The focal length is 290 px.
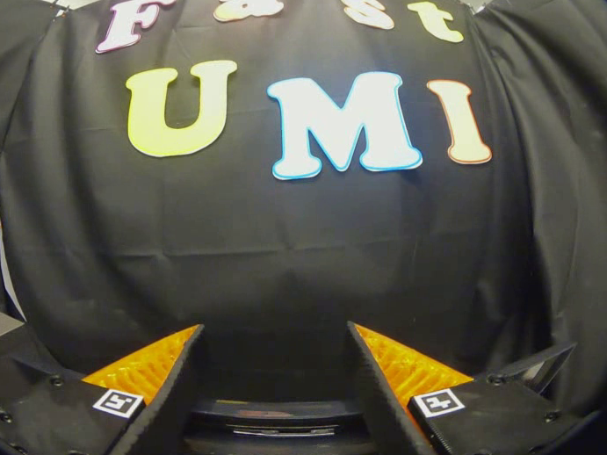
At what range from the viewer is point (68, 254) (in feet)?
2.01

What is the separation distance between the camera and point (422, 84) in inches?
26.96

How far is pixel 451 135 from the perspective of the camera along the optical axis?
68.4cm

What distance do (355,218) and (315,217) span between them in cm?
9.3

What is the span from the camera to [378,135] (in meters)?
0.66

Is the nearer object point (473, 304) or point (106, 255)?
point (106, 255)

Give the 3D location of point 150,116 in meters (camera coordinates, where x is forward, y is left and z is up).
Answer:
(0.651, 0.414, 0.348)

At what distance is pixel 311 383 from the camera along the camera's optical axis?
2.252ft

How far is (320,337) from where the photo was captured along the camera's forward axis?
67.3 cm

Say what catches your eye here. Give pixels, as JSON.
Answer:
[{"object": "washing machine", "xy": [275, 444]}]

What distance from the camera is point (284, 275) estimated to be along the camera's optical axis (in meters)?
0.66

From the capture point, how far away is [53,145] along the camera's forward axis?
578mm

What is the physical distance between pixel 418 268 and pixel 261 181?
459 millimetres

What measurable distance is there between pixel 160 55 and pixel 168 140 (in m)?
0.36

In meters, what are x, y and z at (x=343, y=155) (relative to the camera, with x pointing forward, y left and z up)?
(0.657, -0.095, 0.196)

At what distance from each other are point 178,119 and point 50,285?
68.4 cm
